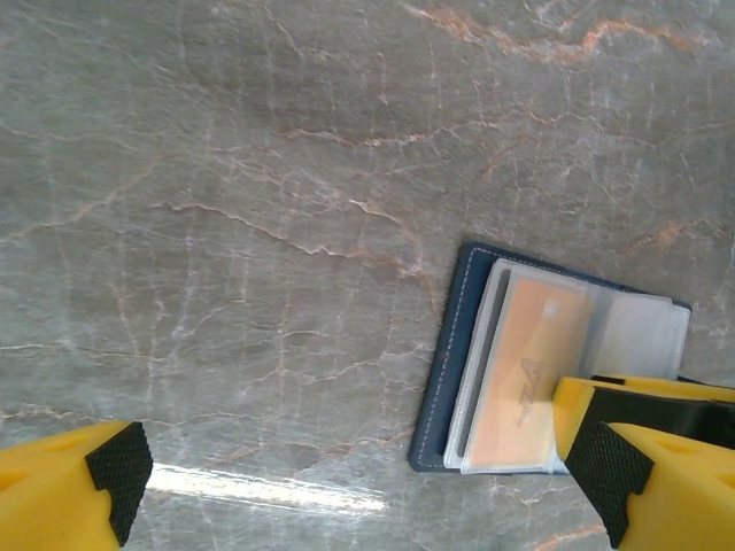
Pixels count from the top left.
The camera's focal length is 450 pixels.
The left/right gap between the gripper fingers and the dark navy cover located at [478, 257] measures 4.7 cm to the right.
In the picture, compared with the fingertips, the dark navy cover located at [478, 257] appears higher.
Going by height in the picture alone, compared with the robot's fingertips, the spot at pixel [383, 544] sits lower.
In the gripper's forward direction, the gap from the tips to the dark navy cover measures 11.1 cm.
